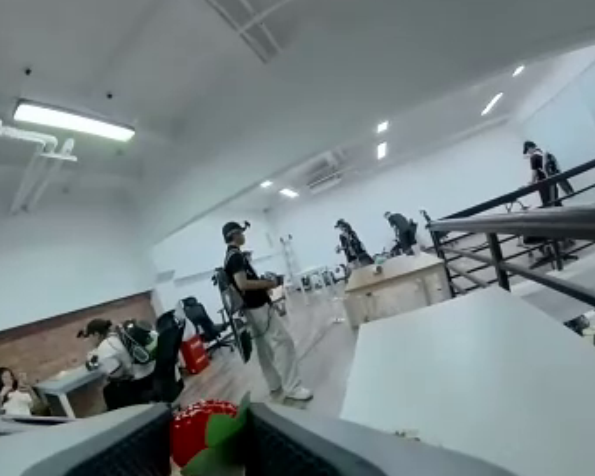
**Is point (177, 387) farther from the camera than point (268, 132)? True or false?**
False.

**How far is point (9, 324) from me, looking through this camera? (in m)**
About 1.5 metres.

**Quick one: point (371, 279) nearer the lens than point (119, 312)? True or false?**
True.

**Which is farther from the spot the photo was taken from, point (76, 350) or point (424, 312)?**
Point (76, 350).

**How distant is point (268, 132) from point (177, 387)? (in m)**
About 2.9 metres.

